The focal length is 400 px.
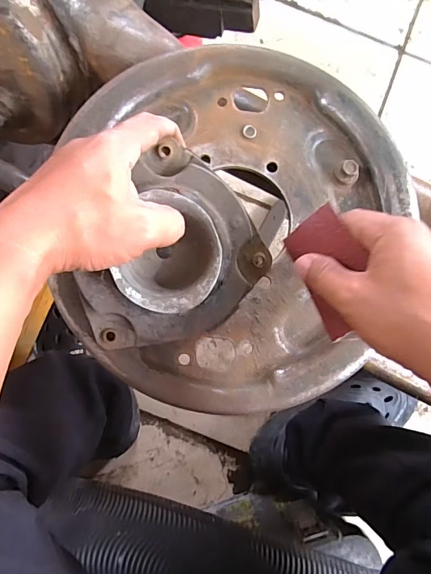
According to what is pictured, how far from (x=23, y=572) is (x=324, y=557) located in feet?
1.030

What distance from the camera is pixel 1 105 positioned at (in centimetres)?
37.4

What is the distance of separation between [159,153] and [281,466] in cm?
46.5

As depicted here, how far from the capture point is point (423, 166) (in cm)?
72.7

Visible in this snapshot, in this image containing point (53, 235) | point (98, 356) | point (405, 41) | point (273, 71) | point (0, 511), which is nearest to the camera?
point (53, 235)

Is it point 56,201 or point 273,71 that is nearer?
point 56,201

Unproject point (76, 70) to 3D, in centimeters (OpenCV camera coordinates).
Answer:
(-12.6, -19.7, 36.5)

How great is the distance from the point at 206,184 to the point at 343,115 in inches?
5.75

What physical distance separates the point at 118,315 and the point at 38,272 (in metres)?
0.088

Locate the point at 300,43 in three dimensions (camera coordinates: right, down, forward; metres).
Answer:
(0.158, -0.453, 0.746)

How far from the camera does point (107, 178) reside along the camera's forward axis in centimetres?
22.7

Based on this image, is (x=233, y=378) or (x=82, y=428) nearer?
(x=233, y=378)

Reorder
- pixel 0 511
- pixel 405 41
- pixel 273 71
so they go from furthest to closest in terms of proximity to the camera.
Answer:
pixel 405 41 → pixel 273 71 → pixel 0 511

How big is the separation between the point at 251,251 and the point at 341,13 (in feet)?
2.257

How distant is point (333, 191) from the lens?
0.343 metres

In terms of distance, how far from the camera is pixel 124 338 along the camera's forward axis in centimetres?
29.9

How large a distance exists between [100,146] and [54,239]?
0.213 ft

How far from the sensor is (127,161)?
0.806ft

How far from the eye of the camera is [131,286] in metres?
0.267

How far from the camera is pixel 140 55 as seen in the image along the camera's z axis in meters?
0.349

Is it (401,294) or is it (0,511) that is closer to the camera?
(401,294)

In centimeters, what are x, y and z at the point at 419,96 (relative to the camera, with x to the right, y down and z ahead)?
(37.8, -35.3, 74.4)

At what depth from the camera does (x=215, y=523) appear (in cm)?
42.5
